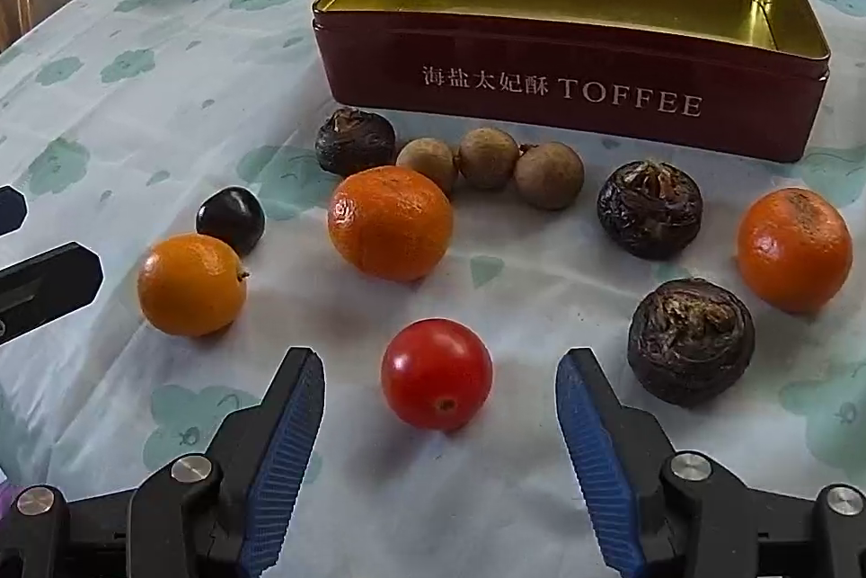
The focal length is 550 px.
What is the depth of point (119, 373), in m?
0.175
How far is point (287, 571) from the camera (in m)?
0.124
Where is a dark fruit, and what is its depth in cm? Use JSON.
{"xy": [693, 336], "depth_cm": 13.6}
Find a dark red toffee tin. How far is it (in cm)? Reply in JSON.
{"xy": [404, 28], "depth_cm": 23.0}
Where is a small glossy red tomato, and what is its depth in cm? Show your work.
Location: (434, 364)
Edge pixels: (381, 374), (491, 374)
Apparent size = 491 - 381 = 110 px
Physical size ≈ 2.9 cm
Depth = focal length * physical size / apparent size = 550 * 2.9 / 110 = 14.5 cm
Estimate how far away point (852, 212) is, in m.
0.178
